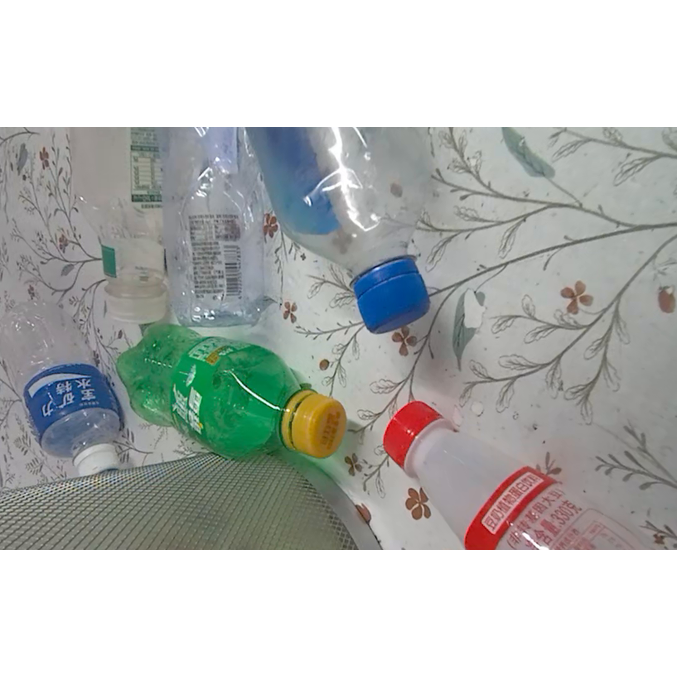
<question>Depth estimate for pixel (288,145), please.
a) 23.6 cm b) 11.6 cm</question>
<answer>a)</answer>
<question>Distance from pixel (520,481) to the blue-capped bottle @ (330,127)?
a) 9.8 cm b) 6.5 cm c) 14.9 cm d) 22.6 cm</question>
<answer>c)</answer>
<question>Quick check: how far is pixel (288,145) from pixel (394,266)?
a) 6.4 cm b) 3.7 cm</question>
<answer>a)</answer>
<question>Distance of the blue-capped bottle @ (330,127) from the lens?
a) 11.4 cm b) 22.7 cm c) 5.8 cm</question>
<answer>b)</answer>
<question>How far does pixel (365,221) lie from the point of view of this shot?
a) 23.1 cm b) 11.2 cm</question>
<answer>a)</answer>
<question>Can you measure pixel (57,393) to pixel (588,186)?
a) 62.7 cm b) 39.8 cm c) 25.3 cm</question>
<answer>b)</answer>
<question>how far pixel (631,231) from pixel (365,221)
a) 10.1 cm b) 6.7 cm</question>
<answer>a)</answer>
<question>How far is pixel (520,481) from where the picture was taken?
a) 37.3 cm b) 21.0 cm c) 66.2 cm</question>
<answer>b)</answer>
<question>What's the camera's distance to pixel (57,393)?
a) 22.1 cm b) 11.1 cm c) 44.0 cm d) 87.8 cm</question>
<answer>c)</answer>
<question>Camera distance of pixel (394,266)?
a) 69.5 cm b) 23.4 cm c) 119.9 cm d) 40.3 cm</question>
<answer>b)</answer>
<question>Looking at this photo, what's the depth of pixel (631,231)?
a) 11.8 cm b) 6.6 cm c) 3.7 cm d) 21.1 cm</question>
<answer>d)</answer>
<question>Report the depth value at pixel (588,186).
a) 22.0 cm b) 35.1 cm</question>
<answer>a)</answer>
